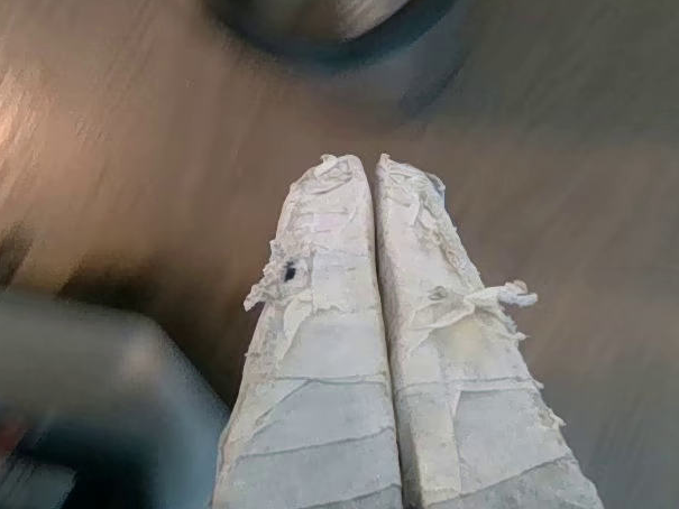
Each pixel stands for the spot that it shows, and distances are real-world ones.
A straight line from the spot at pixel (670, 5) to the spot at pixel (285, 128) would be 40 cm long.
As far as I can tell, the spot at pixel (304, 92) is 77 cm from the camera.
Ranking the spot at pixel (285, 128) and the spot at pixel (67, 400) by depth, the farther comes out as the spot at pixel (285, 128).
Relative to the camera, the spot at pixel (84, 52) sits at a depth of 79 cm.
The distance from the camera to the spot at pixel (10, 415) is 60 cm.
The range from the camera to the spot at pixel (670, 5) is 70 cm.
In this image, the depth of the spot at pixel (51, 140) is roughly 81 cm.
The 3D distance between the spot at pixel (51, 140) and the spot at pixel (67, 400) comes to 35 cm.
